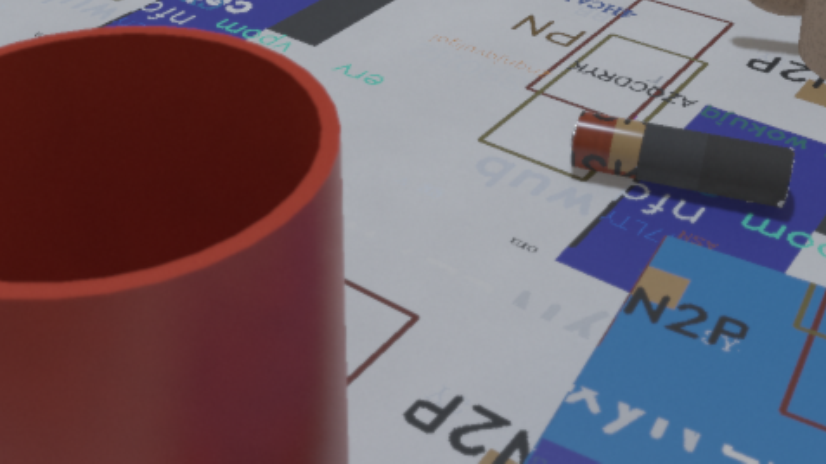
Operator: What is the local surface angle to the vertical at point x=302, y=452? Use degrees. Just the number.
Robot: 0
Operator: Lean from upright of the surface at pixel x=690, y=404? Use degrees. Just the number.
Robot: 90
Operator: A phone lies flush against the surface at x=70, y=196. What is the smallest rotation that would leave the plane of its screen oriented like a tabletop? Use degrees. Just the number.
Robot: 90
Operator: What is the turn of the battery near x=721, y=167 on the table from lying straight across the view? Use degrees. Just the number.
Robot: 19
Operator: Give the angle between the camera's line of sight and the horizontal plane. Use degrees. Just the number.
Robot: 38
